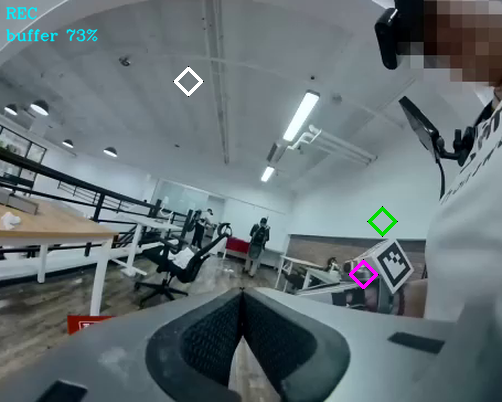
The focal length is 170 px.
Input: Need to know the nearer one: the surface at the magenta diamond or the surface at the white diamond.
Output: The surface at the magenta diamond is closest.
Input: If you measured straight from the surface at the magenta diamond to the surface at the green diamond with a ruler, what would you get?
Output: Close to 8.7 feet.
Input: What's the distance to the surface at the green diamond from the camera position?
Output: 7.1 feet.
